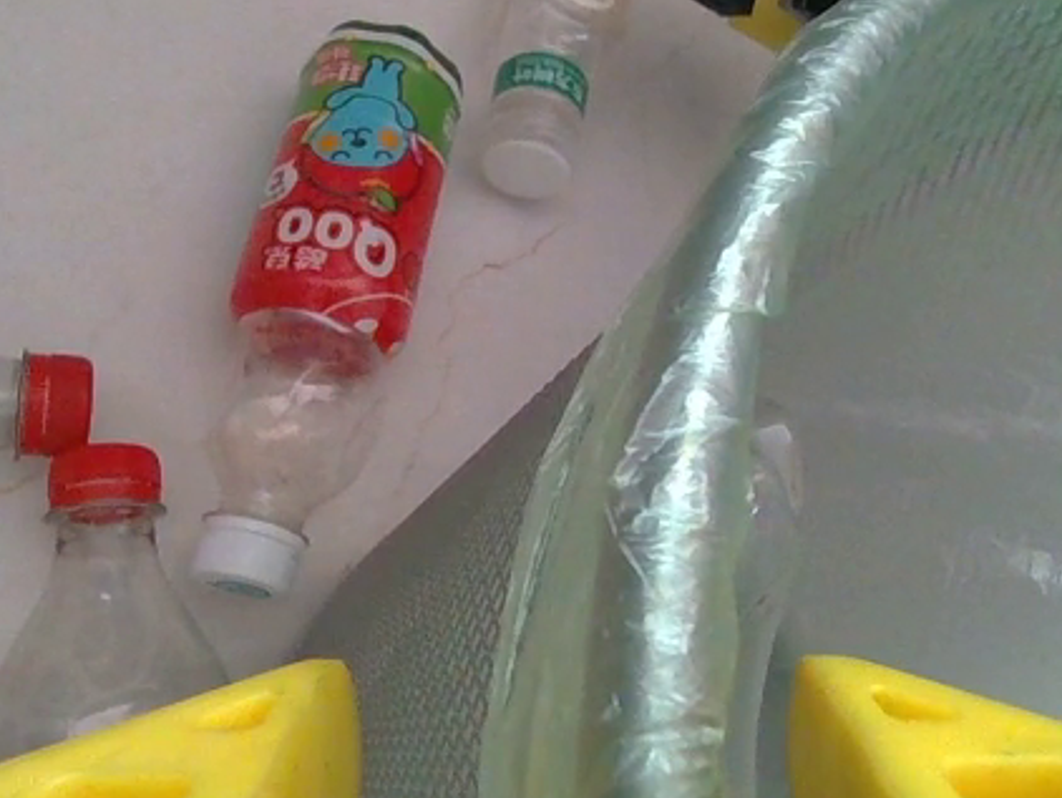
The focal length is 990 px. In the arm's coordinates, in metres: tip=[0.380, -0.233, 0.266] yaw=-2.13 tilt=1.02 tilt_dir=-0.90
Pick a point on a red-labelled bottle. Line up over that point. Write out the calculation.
Red-labelled bottle: pixel (340, 242)
Where the gripper would land: (571, 709)
Error right in the image: about 0.016 m (as if seen from straight overhead; perspective puts the point's pixel left of the landing spot)
Error up in the image: about 0.165 m
Image right, in the arm's axes = (cos(yaw), sin(yaw)) = (cos(-2.13), sin(-2.13)) = (-0.531, -0.848)
Image up, in the arm's axes = (-sin(yaw), cos(yaw)) = (0.848, -0.531)
Move = error right * image right + error up * image up = 0.016 * (-0.531, -0.848) + 0.165 * (0.848, -0.531) = (0.131, -0.101) m
New position = tip + move = (0.380, -0.233) + (0.131, -0.101) = (0.511, -0.334) m
Length of the move = sqrt(0.131^2 + (-0.101)^2) = 0.165 m
Lined up before moving (within 0.02 m)? 0.165 >= 0.02, so no
